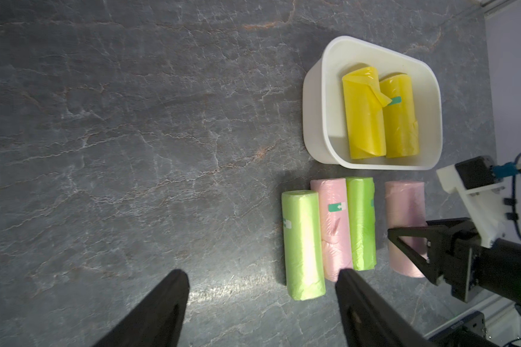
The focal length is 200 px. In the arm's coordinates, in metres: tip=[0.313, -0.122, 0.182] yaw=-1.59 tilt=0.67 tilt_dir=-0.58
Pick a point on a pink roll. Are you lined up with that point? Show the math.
Pink roll: pixel (330, 188)
Where the gripper would land, going straight down: (206, 222)
Gap right in the image ≈ 0.158 m
Gap up in the image ≈ 0.038 m
Image right, in the arm's axes = (cos(yaw), sin(yaw)) = (cos(-1.59), sin(-1.59)) = (-0.019, -1.000)
Image up, in the arm's axes = (-sin(yaw), cos(yaw)) = (1.000, -0.019)
Move = gap right × image right + gap up × image up = 0.158 × (-0.019, -1.000) + 0.038 × (1.000, -0.019) = (0.035, -0.159) m
Target = tip + move = (0.313, -0.122) + (0.035, -0.159) = (0.348, -0.281) m
Length of the move = √(0.035² + (-0.159)²) = 0.163 m
Lined up (within 0.02 m)? 0.163 ≥ 0.02, so no
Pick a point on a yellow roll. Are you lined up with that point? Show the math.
Yellow roll: pixel (401, 124)
Where the gripper would land, going straight down: (206, 222)
Gap right in the image ≈ 0.296 m
Gap up in the image ≈ 0.133 m
Image right, in the arm's axes = (cos(yaw), sin(yaw)) = (cos(-1.59), sin(-1.59)) = (-0.019, -1.000)
Image up, in the arm's axes = (-sin(yaw), cos(yaw)) = (1.000, -0.019)
Move = gap right × image right + gap up × image up = 0.296 × (-0.019, -1.000) + 0.133 × (1.000, -0.019) = (0.127, -0.299) m
Target = tip + move = (0.313, -0.122) + (0.127, -0.299) = (0.440, -0.421) m
Length of the move = √(0.127² + (-0.299)²) = 0.325 m
Lined up (within 0.02 m)? 0.325 ≥ 0.02, so no
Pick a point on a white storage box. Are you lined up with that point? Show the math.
White storage box: pixel (350, 54)
Where the gripper would land, going straight down: (206, 222)
Gap right in the image ≈ 0.191 m
Gap up in the image ≈ 0.219 m
Image right, in the arm's axes = (cos(yaw), sin(yaw)) = (cos(-1.59), sin(-1.59)) = (-0.019, -1.000)
Image up, in the arm's axes = (-sin(yaw), cos(yaw)) = (1.000, -0.019)
Move = gap right × image right + gap up × image up = 0.191 × (-0.019, -1.000) + 0.219 × (1.000, -0.019) = (0.215, -0.195) m
Target = tip + move = (0.313, -0.122) + (0.215, -0.195) = (0.528, -0.317) m
Length of the move = √(0.215² + (-0.195)²) = 0.290 m
Lined up (within 0.02 m)? 0.290 ≥ 0.02, so no
